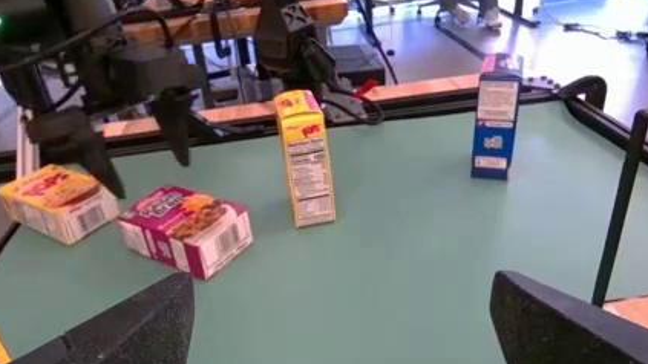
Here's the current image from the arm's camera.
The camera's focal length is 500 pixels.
Quick one: depth of the box seen at [186, 230], in m? Digits only.
0.462

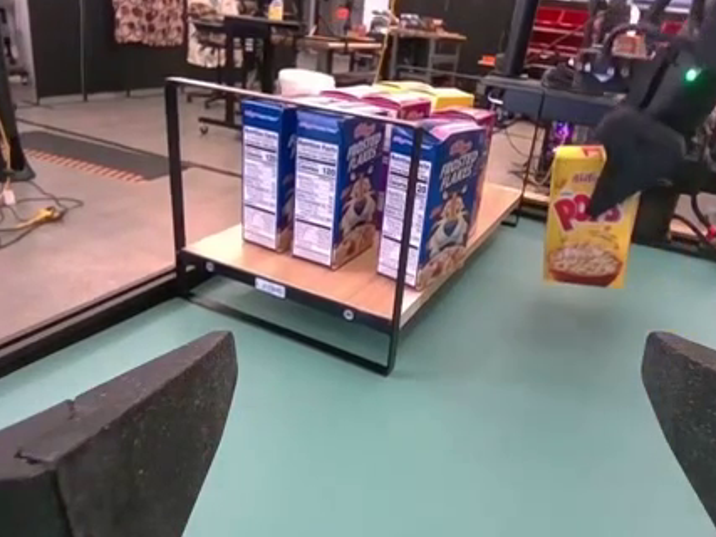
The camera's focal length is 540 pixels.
Quick one: depth of the yellow cereal box seen at [587, 218], in m? Digits only.
0.448

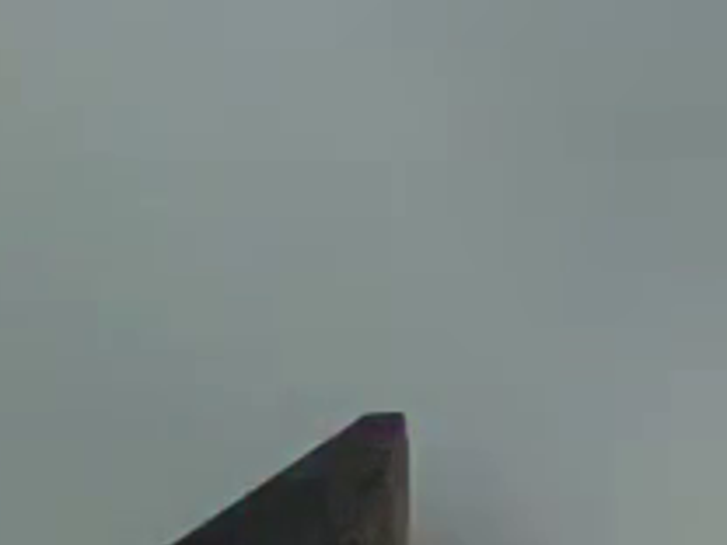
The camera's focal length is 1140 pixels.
Quick one: depth of the spot at [630, 50], in m? Digits only.
0.243

